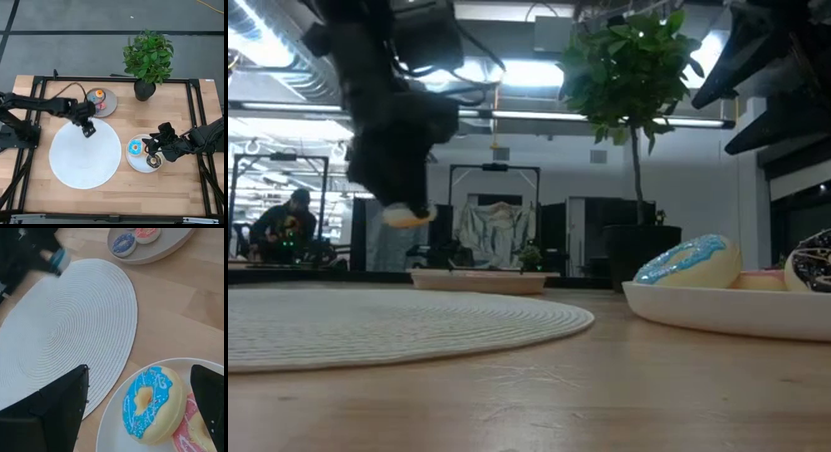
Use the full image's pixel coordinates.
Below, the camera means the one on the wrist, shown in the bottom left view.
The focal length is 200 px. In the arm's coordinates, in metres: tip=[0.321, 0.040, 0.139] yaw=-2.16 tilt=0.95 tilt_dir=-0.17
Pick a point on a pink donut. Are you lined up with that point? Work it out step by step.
Pink donut: at (191, 430)
Going straight down, the gripper lands at: (195, 406)
Offset right in the picture: about -0.007 m
Offset up in the picture: about -0.022 m
Picture right, in the arm's axes = (cos(yaw), sin(yaw)) = (cos(-2.16), sin(-2.16)) = (-0.556, -0.831)
Picture up, in the arm's axes = (-sin(yaw), cos(yaw)) = (0.831, -0.556)
Move = offset right * picture right + offset up * picture up = -0.007 * (-0.556, -0.831) + (-0.022) * (0.831, -0.556) = (-0.014, 0.018) m
New position = tip + move = (0.321, 0.040) + (-0.014, 0.018) = (0.307, 0.058) m
Distance to move = sqrt((-0.014)^2 + 0.018^2) = 0.023 m
Lined up (within 0.02 m)? 0.023 >= 0.02, so no
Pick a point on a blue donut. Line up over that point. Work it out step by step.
Blue donut: at (148, 402)
Going straight down, the gripper lands at: (195, 406)
Offset right in the picture: about -0.047 m
Offset up in the picture: about 0.006 m
Picture right, in the arm's axes = (cos(yaw), sin(yaw)) = (cos(-2.16), sin(-2.16)) = (-0.556, -0.831)
Picture up, in the arm's axes = (-sin(yaw), cos(yaw)) = (0.831, -0.556)
Move = offset right * picture right + offset up * picture up = -0.047 * (-0.556, -0.831) + 0.006 * (0.831, -0.556) = (0.031, 0.036) m
New position = tip + move = (0.321, 0.040) + (0.031, 0.036) = (0.352, 0.076) m
Distance to move = sqrt(0.031^2 + 0.036^2) = 0.048 m
Lined up before the move (within 0.02 m)? 0.048 >= 0.02, so no
